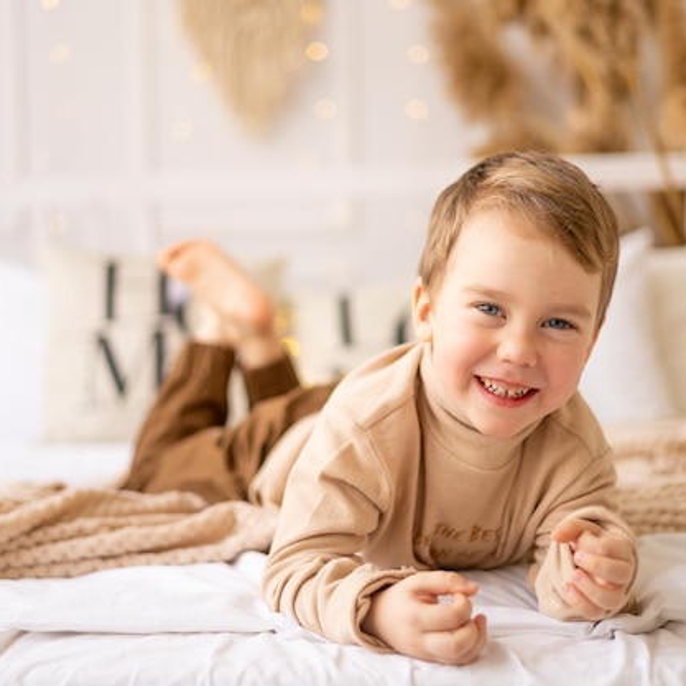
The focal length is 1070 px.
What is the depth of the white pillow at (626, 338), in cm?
203.7
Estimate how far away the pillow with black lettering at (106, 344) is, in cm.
214.5
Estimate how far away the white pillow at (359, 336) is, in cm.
219.5
